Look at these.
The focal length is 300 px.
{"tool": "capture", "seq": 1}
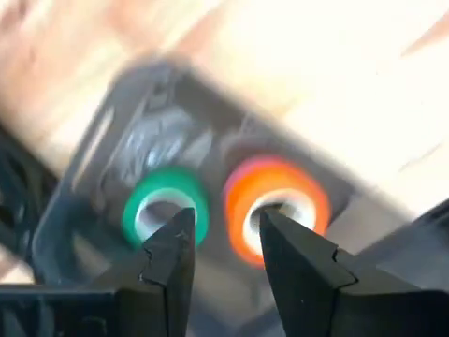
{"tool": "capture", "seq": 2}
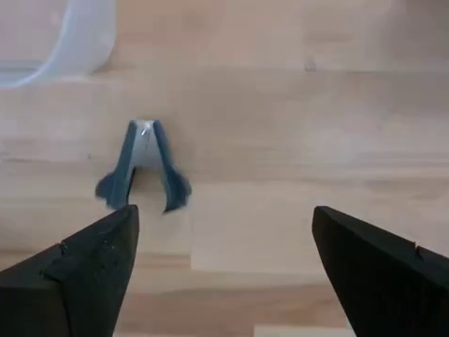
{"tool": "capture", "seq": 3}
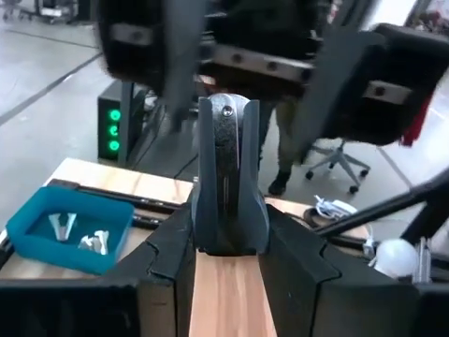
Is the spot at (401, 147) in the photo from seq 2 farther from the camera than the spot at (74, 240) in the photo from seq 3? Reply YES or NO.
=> NO
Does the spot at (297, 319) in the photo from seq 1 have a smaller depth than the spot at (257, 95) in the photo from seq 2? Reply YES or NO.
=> YES
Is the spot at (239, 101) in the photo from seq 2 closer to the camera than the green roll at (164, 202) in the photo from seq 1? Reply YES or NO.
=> YES
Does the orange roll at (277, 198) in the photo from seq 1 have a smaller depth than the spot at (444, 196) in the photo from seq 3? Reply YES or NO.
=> YES
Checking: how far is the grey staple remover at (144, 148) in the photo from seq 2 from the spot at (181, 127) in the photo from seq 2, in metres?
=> 0.028 m
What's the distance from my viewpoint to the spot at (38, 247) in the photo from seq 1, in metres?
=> 0.175 m
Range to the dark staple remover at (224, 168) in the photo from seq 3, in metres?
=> 0.095 m
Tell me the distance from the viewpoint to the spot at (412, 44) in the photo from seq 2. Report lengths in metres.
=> 0.182 m
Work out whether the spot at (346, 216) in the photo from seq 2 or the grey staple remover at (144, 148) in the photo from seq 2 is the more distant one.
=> The grey staple remover at (144, 148) in the photo from seq 2
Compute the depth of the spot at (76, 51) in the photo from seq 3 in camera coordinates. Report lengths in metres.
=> 3.871 m
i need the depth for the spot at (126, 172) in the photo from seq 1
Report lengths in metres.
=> 0.232 m
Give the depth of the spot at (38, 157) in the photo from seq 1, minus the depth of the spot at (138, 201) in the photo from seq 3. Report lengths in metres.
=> -0.420 m
